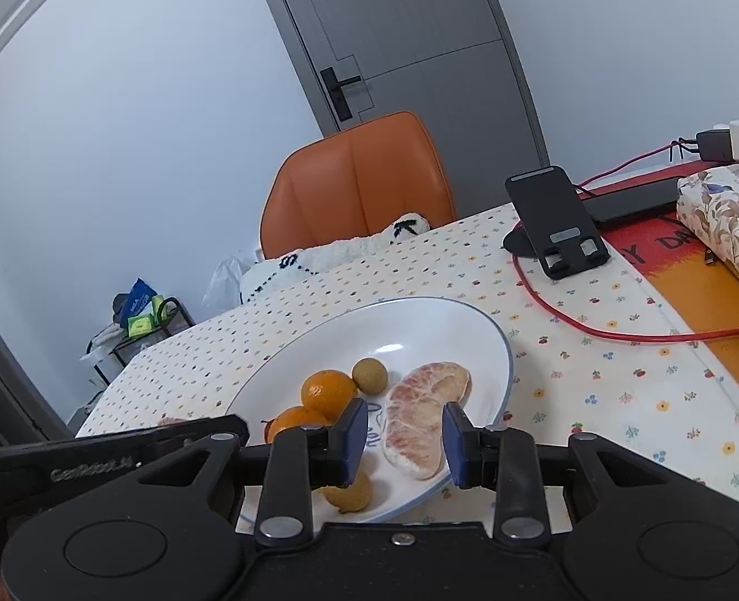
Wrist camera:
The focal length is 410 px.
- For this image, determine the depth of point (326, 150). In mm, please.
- 884 millimetres
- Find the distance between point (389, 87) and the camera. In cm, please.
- 152.7 centimetres
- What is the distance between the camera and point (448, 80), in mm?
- 1507 millimetres
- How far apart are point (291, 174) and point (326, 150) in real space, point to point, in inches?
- 3.9 inches
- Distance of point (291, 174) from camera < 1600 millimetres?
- yes
